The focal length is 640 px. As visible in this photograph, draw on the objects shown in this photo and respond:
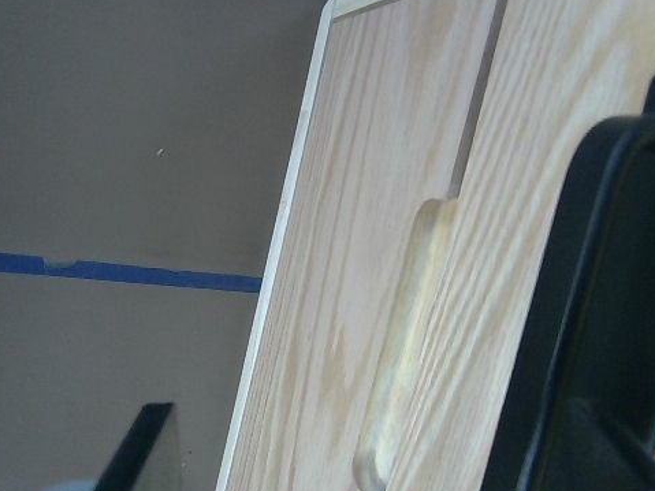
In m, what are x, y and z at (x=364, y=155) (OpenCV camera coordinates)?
(0.018, -0.043, 0.307)

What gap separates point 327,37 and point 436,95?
12.8 cm

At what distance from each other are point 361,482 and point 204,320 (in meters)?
0.156

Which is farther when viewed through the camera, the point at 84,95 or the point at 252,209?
the point at 252,209

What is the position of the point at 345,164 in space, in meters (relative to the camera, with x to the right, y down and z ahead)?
(0.009, -0.040, 0.323)

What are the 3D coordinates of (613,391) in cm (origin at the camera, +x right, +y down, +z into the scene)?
(6.9, 3.5, 15.3)

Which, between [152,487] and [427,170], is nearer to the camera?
[152,487]

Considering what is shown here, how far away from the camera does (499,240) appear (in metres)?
0.217

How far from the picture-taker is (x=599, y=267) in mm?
147

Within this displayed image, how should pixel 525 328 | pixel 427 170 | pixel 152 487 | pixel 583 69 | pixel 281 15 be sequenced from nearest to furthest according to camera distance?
pixel 152 487 < pixel 525 328 < pixel 583 69 < pixel 427 170 < pixel 281 15

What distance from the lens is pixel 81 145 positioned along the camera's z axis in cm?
33.5

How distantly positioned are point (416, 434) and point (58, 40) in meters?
0.256

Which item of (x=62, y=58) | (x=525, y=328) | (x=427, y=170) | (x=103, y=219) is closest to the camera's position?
(x=525, y=328)

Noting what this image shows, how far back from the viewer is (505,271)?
21.2 cm

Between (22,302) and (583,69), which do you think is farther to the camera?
(22,302)

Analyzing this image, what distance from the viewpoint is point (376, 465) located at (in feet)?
0.843

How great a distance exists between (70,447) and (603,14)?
33.6 centimetres

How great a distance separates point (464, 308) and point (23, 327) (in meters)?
0.238

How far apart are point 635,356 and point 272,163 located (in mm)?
263

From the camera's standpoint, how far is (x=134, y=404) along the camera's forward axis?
0.370 metres

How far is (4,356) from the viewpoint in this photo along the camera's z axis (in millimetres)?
335

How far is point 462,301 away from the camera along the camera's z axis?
228mm

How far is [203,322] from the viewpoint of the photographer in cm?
38.0
